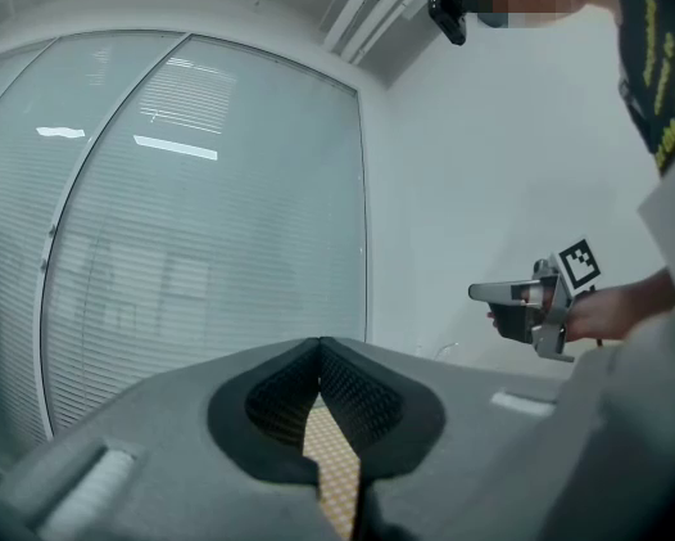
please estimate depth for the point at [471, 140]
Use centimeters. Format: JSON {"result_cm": 65.2}
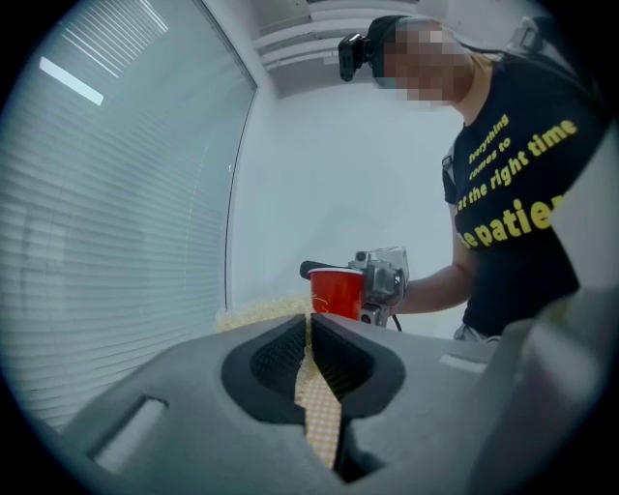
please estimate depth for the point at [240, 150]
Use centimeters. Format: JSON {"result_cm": 61.9}
